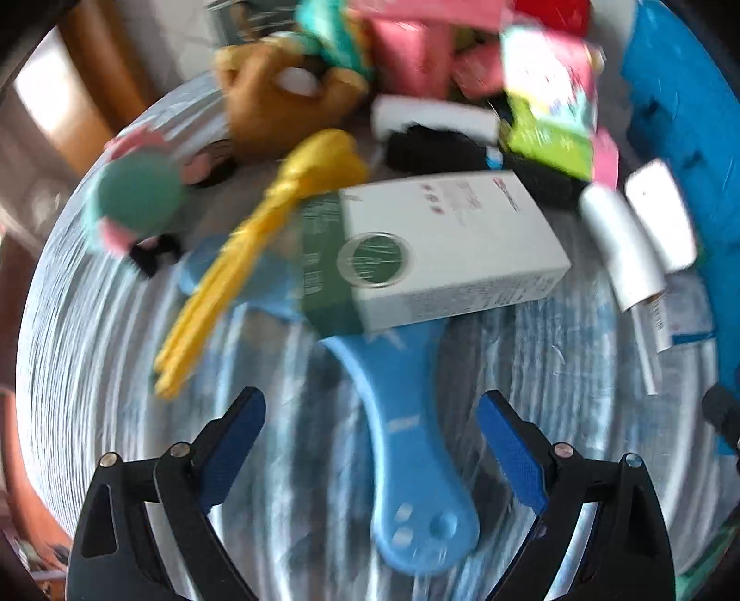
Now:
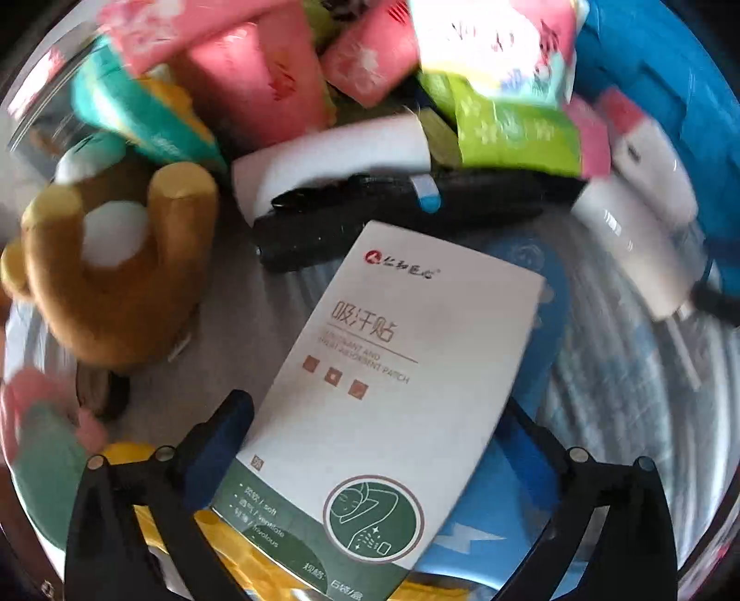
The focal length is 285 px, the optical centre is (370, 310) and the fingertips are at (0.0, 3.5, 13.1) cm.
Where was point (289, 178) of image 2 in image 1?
[413, 117]
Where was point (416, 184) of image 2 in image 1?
[489, 150]
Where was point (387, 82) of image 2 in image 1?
[486, 90]
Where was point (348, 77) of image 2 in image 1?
[463, 76]
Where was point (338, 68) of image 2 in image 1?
[459, 69]
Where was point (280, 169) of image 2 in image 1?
[410, 110]
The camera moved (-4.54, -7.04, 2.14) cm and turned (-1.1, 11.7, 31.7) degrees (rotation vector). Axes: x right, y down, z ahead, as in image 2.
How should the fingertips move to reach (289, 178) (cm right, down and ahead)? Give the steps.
In image 1: (413, 117)
Lens distortion: too large to triangulate
Depth by eye ≈ 15.2 cm
Right of the camera ≈ -4.8 cm
Down from the camera ≈ -7.9 cm
Offset = (right, down, depth) − fingertips = (-4.8, -7.9, 15.2) − (0.0, 3.5, 13.1) = (-4.8, -11.4, 2.1) cm
Is that point where the fingertips would close? no
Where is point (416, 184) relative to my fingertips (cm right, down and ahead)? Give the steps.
In image 1: (489, 150)
Lens distortion: significant, but it mostly cancels in the depth
Without the rotation = (489, 150) rotated by (1.1, -11.7, -31.7) degrees = (330, 125)
Disparity in x = 330 − 416 = -86 px
Pixels from centre = 330 − 370 = -40 px
Depth = (focal length × move right − pixels from centre × move ahead) / disparity = (285 × (-4.54) − (-40) × 2.14) / (-86) = (-1293.9 − (-85.6)) / (-86) = -1208.3 / (-86) = 14.0 cm
Right of the camera ≈ 2.5 cm
Down from the camera ≈ -6.8 cm
Offset = (right, down, depth) − fingertips = (2.5, -6.8, 14.0) − (0.0, 3.5, 13.1) = (2.5, -10.3, 0.9) cm
Is that point where the fingertips would close? no
